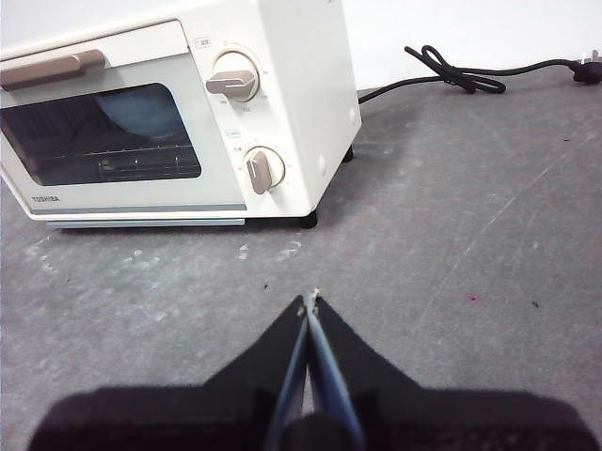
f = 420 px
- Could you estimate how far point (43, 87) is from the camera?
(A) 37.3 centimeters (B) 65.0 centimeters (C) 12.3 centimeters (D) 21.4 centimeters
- A
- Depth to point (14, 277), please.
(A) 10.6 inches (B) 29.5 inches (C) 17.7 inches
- C
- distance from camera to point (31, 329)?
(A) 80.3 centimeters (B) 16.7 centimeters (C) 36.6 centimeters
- C
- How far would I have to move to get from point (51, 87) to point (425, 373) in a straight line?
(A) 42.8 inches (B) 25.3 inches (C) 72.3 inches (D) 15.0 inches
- D
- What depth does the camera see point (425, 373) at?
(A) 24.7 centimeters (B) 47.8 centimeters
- A
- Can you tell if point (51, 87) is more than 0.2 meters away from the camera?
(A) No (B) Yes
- B
